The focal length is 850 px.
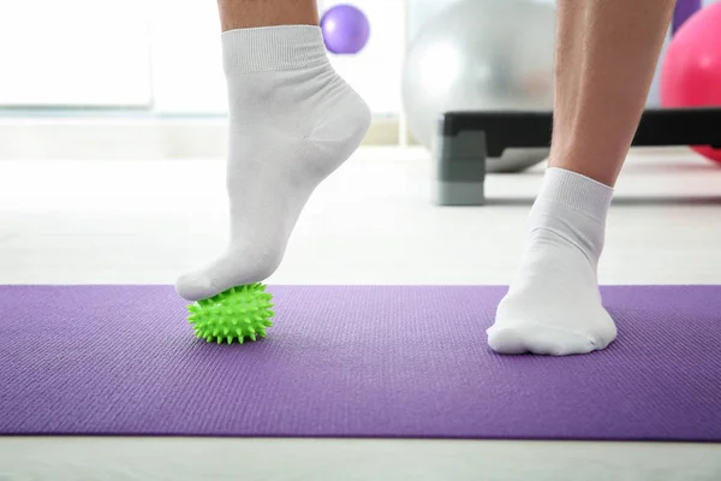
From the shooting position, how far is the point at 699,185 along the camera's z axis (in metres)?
2.99

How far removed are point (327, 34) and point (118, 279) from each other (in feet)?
10.1

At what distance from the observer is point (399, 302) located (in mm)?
1193

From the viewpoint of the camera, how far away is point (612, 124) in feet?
3.26

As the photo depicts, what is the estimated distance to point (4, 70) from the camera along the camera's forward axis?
14.5 feet

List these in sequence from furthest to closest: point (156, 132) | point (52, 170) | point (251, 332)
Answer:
point (156, 132) → point (52, 170) → point (251, 332)

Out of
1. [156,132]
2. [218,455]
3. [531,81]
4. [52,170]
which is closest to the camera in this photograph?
[218,455]

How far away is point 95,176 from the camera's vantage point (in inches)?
136

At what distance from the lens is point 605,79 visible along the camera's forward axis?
985mm

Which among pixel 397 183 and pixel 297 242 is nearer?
pixel 297 242

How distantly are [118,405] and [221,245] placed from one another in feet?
3.47

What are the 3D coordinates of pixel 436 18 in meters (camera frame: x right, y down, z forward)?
(0.29, -0.85, 3.28)

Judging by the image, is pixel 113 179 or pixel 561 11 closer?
pixel 561 11

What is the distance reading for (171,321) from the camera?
1090 millimetres

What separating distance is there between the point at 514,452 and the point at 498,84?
2.48m

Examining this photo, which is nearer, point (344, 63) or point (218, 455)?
point (218, 455)

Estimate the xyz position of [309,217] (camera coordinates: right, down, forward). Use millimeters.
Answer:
(-134, -61, 2238)

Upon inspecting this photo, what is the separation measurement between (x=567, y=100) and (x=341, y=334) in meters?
0.40

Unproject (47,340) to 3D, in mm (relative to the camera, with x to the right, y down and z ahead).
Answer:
(-363, 116, 989)

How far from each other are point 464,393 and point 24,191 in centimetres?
243

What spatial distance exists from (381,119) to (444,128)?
2.40 m

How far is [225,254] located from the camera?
38.4 inches

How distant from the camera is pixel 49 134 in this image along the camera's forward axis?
4320 mm
